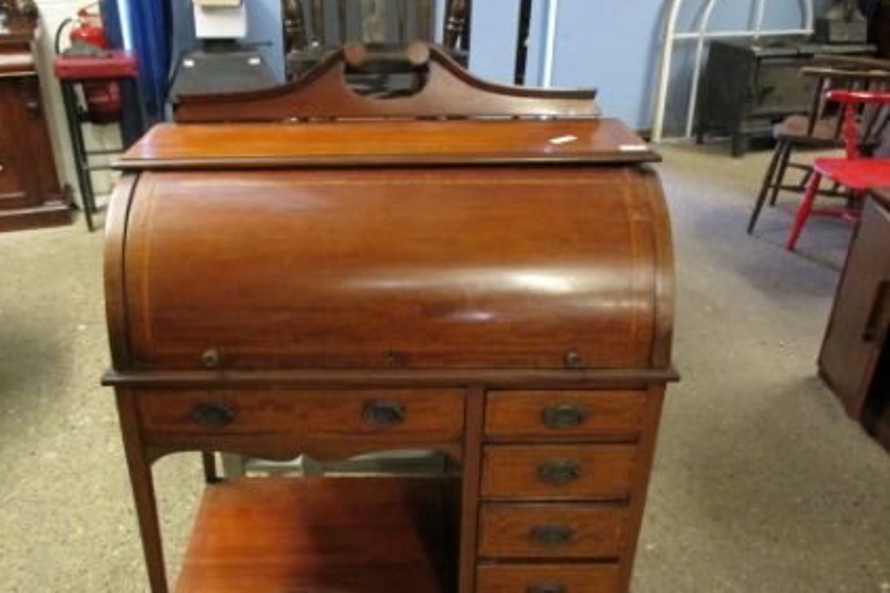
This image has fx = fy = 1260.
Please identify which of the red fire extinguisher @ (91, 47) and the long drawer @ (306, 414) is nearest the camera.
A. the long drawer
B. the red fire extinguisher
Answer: A
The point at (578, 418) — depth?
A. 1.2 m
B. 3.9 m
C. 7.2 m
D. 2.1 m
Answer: D
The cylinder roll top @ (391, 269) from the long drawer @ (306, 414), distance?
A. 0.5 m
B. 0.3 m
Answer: B
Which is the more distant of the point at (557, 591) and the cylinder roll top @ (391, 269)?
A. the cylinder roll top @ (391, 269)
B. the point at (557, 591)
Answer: B
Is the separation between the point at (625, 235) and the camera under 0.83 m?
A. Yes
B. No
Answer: B
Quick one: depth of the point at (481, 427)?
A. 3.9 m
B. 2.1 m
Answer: B
